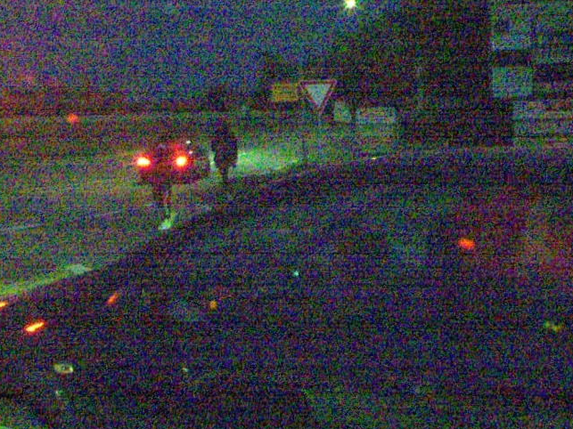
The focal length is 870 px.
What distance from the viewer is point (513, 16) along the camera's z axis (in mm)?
25280

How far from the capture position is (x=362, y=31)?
180 feet

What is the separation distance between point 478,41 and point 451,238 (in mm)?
25567

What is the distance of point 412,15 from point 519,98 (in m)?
4.54

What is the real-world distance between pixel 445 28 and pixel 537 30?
3.48 m

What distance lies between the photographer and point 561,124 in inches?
983

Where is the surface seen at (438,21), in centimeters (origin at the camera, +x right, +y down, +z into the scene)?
(452, -553, 2589)

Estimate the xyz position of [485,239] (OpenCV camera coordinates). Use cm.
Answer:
(53, 6, 237)

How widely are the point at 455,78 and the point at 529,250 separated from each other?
2439cm

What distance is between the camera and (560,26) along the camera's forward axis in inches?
973

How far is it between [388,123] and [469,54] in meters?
4.52

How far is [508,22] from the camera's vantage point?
25.3 metres

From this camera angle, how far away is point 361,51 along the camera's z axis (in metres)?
54.0

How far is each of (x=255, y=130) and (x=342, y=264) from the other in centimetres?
6626

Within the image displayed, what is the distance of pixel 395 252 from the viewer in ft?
9.53

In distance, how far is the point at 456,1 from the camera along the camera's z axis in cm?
2586

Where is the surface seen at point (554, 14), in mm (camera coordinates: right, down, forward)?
(7574, -5459, 24744)

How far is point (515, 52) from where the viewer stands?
29.9m
